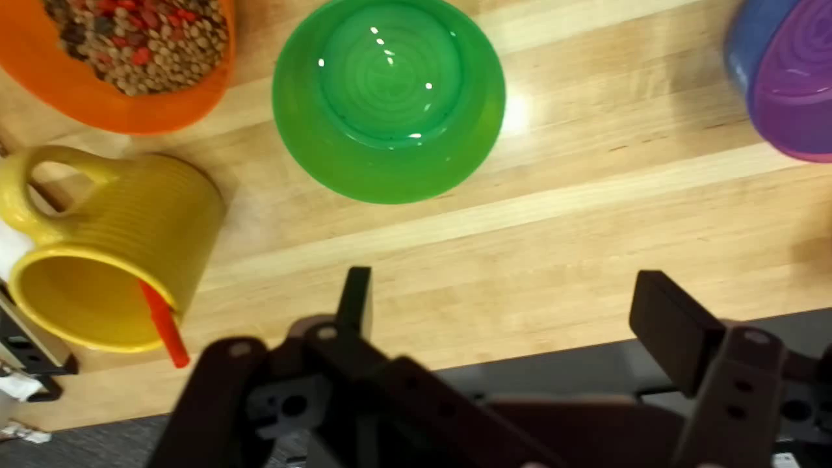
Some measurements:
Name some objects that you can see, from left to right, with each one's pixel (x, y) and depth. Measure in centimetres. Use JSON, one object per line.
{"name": "orange bowl", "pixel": [30, 52], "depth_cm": 24.3}
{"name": "yellow mug", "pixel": [155, 220], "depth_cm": 28.1}
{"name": "red stick", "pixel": [161, 315], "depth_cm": 26.4}
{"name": "green bowl", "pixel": [380, 101], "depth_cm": 29.5}
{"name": "purple bowl", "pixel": [779, 52], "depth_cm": 26.3}

